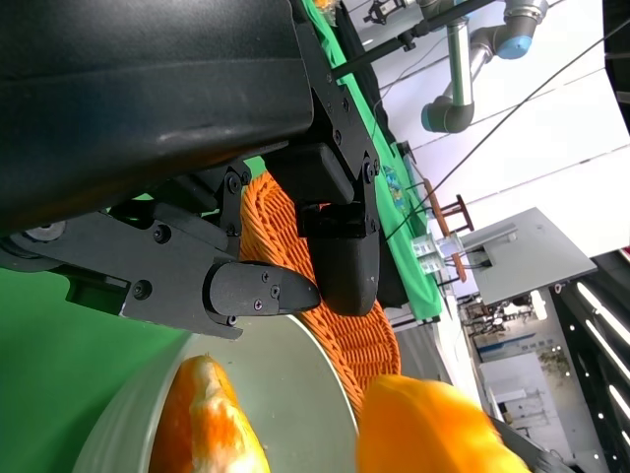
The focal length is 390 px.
Question: What is the depth value of pixel (309, 413)?
[A] 0.55 metres
[B] 0.30 metres
[C] 0.09 metres
[D] 0.16 metres
Answer: B

Question: From where this photo was taken, how far away is pixel (410, 68)?
[A] 8.14 metres
[B] 3.76 metres
[C] 1.73 metres
Answer: C

Question: How long would a straight line from pixel (402, 115) to pixel (394, 101) be?
[A] 0.08 metres
[B] 0.12 metres
[C] 0.19 metres
[D] 0.05 metres
Answer: A

